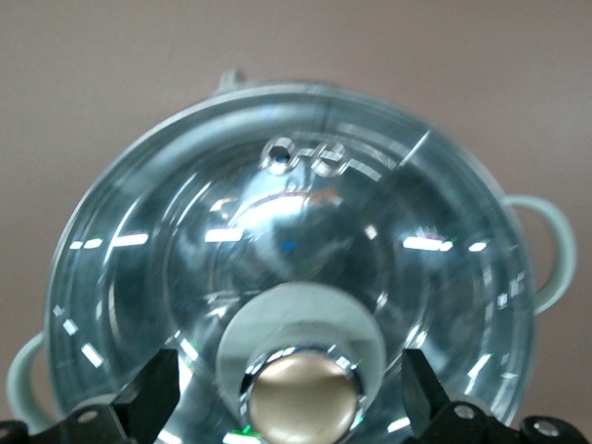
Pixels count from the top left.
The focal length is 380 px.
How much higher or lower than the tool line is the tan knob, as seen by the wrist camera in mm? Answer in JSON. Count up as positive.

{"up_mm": -3}

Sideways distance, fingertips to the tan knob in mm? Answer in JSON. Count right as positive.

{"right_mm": 4}

